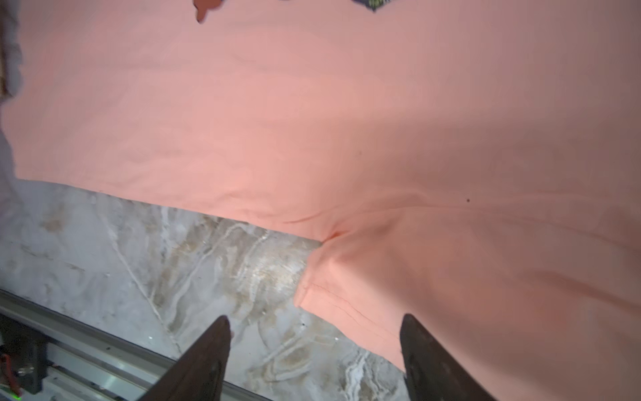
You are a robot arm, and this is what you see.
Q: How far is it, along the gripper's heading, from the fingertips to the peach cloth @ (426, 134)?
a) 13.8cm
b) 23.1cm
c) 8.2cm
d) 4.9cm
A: c)
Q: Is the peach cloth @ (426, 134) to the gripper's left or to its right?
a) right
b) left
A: a)
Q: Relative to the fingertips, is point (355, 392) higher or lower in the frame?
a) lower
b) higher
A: a)
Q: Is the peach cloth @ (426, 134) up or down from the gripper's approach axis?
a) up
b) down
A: a)
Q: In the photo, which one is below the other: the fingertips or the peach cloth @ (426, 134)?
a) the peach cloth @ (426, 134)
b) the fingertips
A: b)
